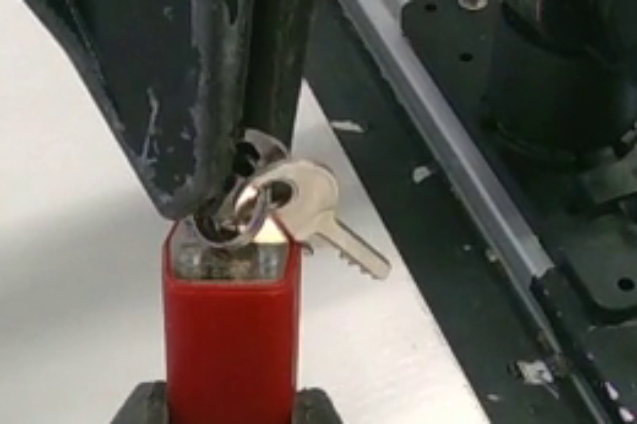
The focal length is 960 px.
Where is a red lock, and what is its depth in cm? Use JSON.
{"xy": [231, 297], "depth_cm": 12.1}
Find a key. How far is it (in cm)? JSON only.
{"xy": [297, 187], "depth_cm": 12.8}
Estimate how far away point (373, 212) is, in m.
0.406
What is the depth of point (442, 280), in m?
0.400
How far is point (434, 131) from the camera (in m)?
0.435
